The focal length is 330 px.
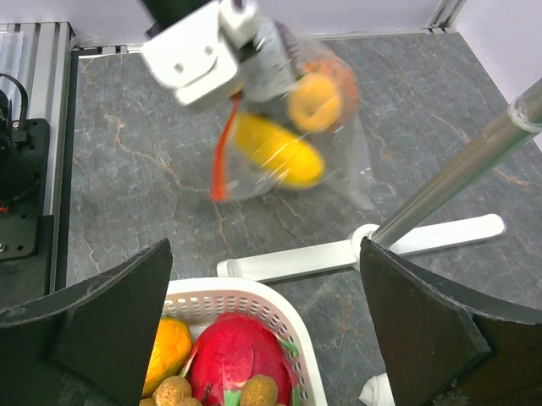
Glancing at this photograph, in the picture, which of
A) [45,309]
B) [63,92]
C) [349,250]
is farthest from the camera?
[63,92]

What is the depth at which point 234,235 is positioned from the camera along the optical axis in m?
0.413

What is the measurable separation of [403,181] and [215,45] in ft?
1.212

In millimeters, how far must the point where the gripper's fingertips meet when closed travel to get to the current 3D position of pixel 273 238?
268

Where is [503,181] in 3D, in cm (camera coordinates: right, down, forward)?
(35.2, -3.4, 49.3)

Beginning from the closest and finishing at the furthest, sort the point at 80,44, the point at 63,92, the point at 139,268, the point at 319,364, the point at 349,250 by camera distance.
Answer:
the point at 139,268
the point at 319,364
the point at 349,250
the point at 63,92
the point at 80,44

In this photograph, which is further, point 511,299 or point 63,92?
point 63,92

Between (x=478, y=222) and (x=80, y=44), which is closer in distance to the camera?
(x=478, y=222)

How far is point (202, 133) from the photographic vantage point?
1.573ft

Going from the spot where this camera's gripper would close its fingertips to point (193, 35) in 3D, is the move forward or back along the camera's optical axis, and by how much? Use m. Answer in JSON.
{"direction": "forward", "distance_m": 0.037}

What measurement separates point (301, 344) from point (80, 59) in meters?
0.537

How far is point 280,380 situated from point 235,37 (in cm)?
25.1

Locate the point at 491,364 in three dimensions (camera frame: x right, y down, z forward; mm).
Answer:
(42, 31, 62)

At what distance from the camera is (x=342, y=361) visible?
0.359 metres

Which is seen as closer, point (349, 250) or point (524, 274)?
point (349, 250)

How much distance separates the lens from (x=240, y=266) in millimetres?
374

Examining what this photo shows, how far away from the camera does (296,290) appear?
38.9 centimetres

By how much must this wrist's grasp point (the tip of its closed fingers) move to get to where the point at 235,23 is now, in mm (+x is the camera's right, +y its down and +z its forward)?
(-17, -120, 32)

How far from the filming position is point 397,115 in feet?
1.747

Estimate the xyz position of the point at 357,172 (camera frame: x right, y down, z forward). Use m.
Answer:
(0.124, -0.043, 0.464)

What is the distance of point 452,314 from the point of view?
0.246 ft

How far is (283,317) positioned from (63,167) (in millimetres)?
352

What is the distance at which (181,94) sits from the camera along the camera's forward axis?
18.8 centimetres

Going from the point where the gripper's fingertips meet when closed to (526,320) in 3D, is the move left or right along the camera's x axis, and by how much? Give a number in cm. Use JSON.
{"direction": "right", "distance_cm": 5.1}

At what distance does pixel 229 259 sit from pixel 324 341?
140mm

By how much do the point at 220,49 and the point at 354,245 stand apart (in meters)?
0.279

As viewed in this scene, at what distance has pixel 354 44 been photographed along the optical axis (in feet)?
1.975
